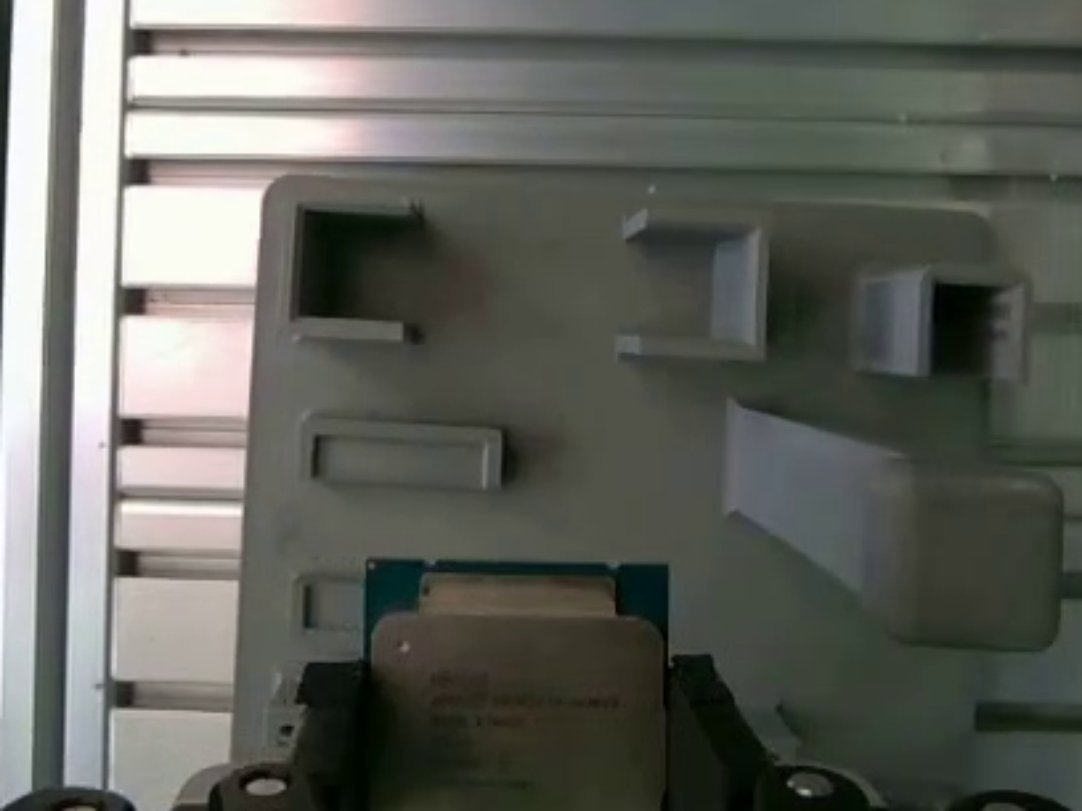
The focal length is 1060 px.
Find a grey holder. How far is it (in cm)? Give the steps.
Pixel: (948, 552)
Opposite edges: (870, 611), (906, 459)
Size in the image = sqrt((906 - 870)^2 + (611 - 459)^2) = 156 px
Actual size: about 2.6 cm
Distance from the camera = focal length * actual size / size in the image = 1060 * 2.6 / 156 = 17.7 cm
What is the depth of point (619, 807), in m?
0.150
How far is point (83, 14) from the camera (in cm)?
33.1
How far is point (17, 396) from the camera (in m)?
0.322
